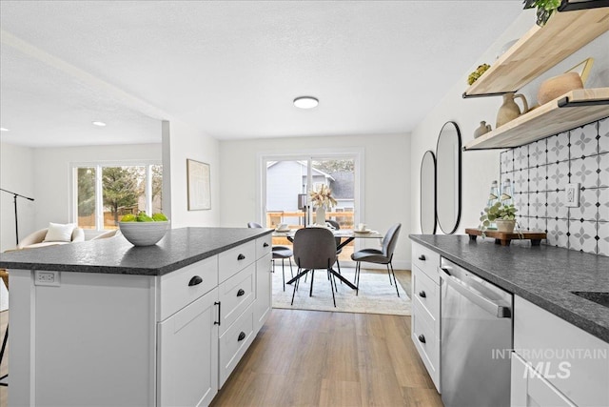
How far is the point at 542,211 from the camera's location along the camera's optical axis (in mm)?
1741

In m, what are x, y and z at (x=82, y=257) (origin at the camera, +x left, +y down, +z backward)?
(0.99, 0.24, -1.38)

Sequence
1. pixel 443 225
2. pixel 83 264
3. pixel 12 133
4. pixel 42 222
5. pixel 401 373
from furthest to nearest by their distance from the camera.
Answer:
pixel 42 222, pixel 12 133, pixel 443 225, pixel 401 373, pixel 83 264

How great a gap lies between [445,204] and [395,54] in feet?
5.20

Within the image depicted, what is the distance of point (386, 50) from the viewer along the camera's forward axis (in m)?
2.44

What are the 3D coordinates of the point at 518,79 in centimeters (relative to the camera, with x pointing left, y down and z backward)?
(-117, -68, -170)

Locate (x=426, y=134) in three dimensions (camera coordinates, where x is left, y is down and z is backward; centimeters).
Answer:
(-165, -92, -420)

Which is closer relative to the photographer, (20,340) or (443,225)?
(20,340)

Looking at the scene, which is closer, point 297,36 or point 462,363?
point 462,363

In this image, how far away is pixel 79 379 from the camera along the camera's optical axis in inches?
48.8

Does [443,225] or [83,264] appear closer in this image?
[83,264]

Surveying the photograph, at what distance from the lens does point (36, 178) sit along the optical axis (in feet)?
21.7

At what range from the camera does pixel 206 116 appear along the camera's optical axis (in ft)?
14.0

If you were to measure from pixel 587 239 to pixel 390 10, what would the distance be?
165cm

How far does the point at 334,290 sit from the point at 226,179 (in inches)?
120

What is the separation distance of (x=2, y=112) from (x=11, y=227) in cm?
323

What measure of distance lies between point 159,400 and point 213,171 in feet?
15.3

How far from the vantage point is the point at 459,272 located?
1.38 metres

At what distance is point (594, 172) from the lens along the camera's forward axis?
1.39m

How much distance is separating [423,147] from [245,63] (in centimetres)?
279

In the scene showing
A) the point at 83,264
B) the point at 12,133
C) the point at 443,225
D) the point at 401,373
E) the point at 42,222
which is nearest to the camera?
the point at 83,264

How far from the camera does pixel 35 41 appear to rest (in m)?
2.31

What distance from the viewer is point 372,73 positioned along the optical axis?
288 centimetres
